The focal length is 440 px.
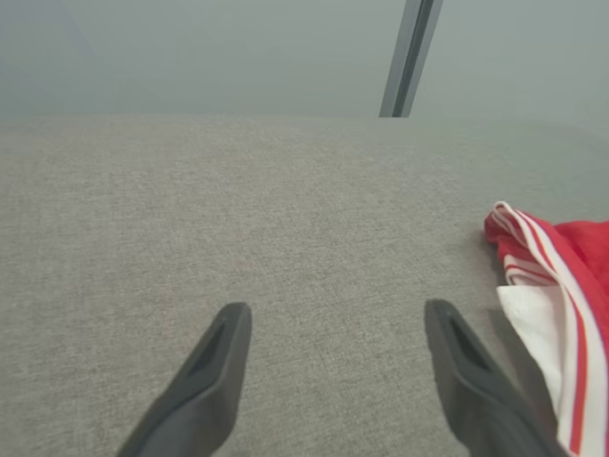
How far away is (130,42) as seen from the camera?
57.9 centimetres

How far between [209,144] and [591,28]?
2.676 feet

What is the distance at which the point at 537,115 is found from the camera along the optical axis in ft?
2.856

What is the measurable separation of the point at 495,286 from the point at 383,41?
22.53 inches

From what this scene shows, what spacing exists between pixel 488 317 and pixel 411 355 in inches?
2.00

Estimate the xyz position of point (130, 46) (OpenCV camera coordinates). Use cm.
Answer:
(-21.3, -22.2, 58.2)

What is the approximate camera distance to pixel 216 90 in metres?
0.648

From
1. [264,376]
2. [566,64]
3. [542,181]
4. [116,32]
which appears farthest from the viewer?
[566,64]

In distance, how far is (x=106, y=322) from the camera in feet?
0.548

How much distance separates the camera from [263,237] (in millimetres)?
223

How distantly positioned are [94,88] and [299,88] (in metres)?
0.276

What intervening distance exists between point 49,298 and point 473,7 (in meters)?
0.753

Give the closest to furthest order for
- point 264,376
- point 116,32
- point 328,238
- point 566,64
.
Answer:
point 264,376 < point 328,238 < point 116,32 < point 566,64

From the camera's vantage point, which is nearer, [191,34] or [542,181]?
[542,181]

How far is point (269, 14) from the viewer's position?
2.018ft

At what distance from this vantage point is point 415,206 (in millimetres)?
272

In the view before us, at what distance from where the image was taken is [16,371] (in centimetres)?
14.6

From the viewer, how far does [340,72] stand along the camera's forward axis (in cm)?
69.8

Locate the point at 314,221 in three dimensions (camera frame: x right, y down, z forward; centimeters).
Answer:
(0.6, -0.3, 24.0)

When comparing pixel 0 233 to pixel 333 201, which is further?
pixel 333 201

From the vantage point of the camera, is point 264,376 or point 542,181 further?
point 542,181

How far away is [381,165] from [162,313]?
19.8cm

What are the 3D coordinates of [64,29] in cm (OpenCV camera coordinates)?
(-27.5, -22.7, 54.8)
